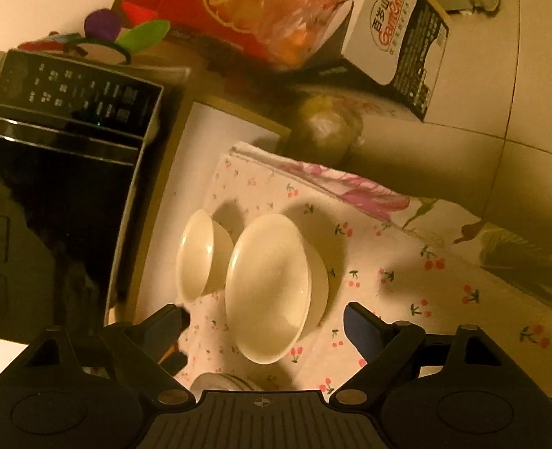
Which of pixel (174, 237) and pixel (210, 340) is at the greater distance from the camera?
Pixel (174, 237).
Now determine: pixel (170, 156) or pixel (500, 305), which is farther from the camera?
Pixel (170, 156).
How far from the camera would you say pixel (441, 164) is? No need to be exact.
477mm.
